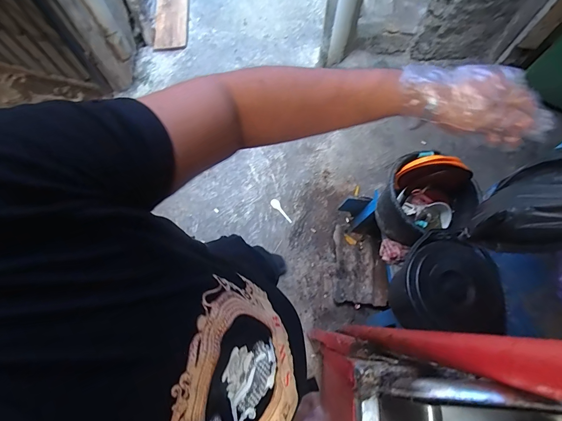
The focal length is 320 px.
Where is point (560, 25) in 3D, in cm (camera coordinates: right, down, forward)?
(111.7, -74.0, 129.4)

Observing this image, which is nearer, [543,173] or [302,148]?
[543,173]

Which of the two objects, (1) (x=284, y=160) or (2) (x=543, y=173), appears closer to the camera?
(2) (x=543, y=173)

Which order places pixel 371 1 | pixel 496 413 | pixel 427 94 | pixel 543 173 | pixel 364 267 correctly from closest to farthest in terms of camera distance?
pixel 427 94 → pixel 496 413 → pixel 543 173 → pixel 364 267 → pixel 371 1

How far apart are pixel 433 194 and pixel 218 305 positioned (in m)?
0.980

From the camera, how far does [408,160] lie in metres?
1.053

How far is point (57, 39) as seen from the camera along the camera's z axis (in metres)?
1.342

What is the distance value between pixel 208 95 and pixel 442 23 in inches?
64.75

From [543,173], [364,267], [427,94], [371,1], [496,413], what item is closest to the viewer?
[427,94]

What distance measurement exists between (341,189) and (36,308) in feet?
5.008

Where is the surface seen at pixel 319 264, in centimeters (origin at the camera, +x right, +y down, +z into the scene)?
(18.1, 25.3, 151.2)

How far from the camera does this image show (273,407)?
352 mm

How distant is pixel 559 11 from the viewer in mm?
1239

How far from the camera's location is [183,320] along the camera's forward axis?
0.242 metres

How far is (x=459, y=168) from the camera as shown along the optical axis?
0.992 m

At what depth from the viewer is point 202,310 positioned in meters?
0.262

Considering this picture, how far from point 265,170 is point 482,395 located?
140.4cm

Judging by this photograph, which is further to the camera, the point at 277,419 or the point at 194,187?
the point at 194,187

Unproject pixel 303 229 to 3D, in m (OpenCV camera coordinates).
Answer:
(0.109, 0.094, 1.575)

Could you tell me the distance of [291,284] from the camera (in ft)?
4.797

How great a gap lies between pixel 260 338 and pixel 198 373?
10.4cm

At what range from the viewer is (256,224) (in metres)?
1.573

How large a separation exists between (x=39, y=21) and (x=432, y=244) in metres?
1.617
